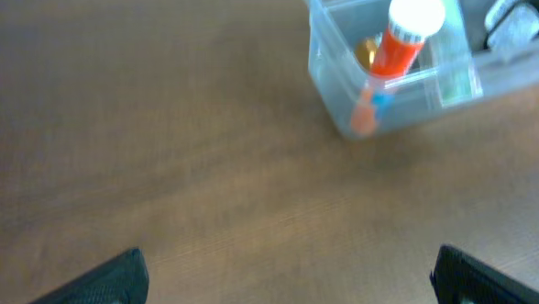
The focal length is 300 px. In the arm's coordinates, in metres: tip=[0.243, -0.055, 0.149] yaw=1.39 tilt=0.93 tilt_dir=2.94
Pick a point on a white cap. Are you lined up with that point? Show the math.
White cap: pixel (417, 9)
Going straight down, the gripper lands at: (285, 291)
Error right in the image ≈ 0.078 m
Error up in the image ≈ 0.155 m
Image right, in the arm's axes = (cos(yaw), sin(yaw)) = (cos(1.39), sin(1.39)) = (0.180, 0.984)
Image up, in the arm's axes = (-sin(yaw), cos(yaw)) = (-0.984, 0.180)
Move = error right × image right + error up × image up = 0.078 × (0.180, 0.984) + 0.155 × (-0.984, 0.180) = (-0.138, 0.105) m
New position = tip + move = (0.243, -0.055) + (-0.138, 0.105) = (0.105, 0.050) m
Distance to move = √((-0.138)² + 0.105²) = 0.173 m
Lined up (within 0.02 m)? 0.173 ≥ 0.02, so no
